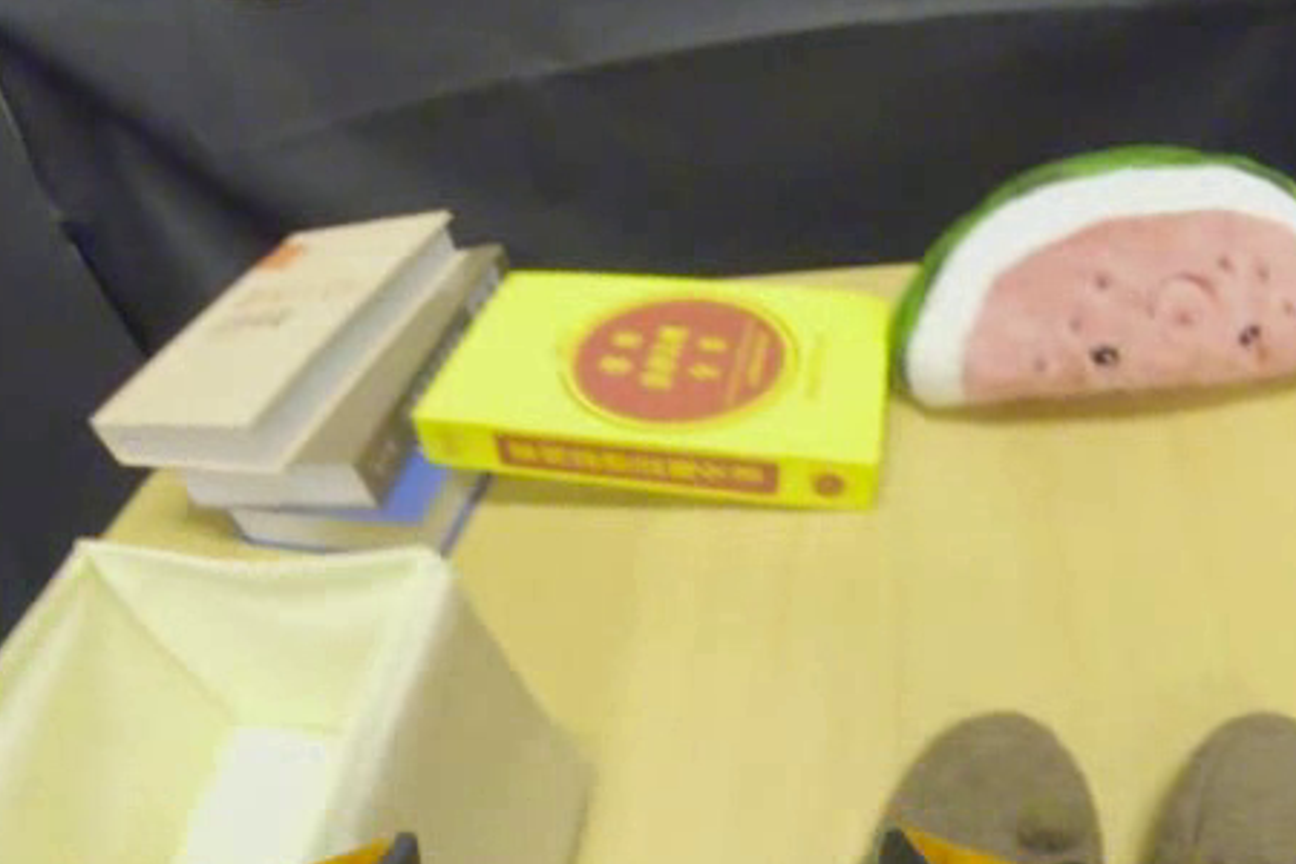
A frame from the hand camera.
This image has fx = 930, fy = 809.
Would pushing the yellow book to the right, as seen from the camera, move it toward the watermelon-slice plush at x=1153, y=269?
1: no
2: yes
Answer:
2
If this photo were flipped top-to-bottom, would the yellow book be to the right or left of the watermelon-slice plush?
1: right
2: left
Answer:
2
